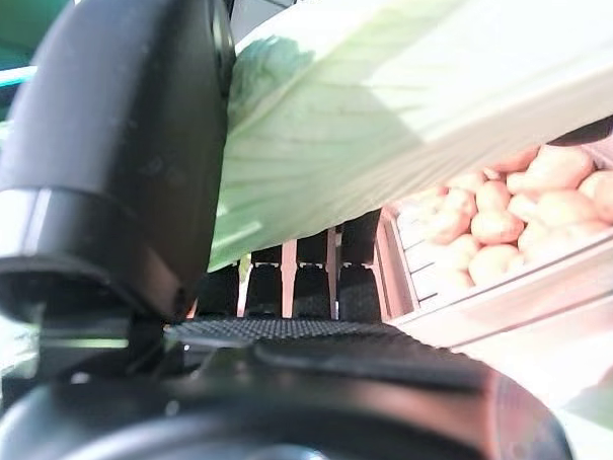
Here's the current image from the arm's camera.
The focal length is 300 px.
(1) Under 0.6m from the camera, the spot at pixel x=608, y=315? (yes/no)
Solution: yes
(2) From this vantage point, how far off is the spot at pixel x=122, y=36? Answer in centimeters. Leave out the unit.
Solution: 6.0
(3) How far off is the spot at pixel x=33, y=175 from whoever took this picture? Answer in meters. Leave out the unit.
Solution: 0.052
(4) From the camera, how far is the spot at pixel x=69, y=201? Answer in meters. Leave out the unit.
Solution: 0.050
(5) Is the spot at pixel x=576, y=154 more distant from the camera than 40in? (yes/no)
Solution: no
